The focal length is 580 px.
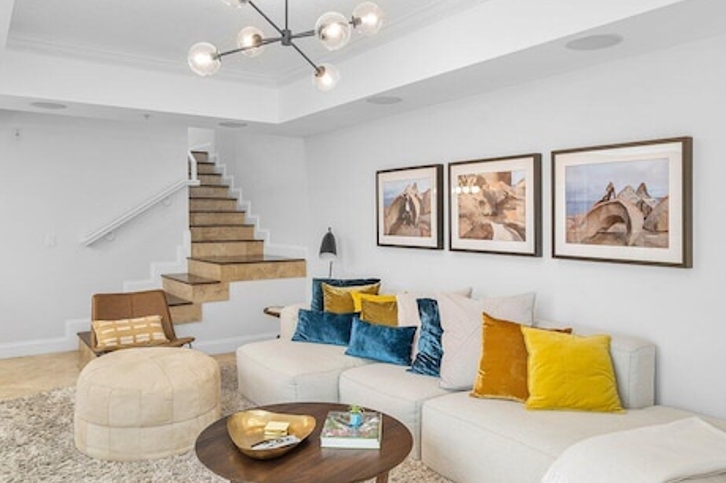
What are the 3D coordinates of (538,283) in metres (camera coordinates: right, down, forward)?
(1.11, 0.26, 3.69)

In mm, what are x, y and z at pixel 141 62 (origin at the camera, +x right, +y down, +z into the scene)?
(-1678, -1354, 4355)

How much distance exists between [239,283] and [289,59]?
241 centimetres

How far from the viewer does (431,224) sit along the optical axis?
443 cm

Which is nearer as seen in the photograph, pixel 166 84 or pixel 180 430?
pixel 180 430

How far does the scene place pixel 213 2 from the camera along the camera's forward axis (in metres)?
3.30

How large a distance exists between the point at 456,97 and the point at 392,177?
0.90 meters

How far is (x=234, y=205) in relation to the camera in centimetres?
739

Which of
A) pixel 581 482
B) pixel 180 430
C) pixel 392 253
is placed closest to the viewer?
pixel 581 482

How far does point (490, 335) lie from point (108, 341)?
110 inches

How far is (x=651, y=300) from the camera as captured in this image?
3106 millimetres

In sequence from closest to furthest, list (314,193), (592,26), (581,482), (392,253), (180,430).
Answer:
(581,482) < (592,26) < (180,430) < (392,253) < (314,193)

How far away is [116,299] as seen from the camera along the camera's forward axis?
15.1ft

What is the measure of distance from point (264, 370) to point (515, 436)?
5.90 feet

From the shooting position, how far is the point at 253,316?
19.5 feet

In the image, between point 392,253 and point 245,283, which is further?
point 245,283

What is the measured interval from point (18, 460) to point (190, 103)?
9.27ft

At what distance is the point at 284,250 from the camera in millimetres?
6391

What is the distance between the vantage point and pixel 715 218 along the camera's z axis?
2830 mm

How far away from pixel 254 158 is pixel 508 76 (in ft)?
13.5

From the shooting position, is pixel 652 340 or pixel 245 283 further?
pixel 245 283

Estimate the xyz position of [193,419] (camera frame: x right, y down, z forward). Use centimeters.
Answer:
(-96, 100, 326)

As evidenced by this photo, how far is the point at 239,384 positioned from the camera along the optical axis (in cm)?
425
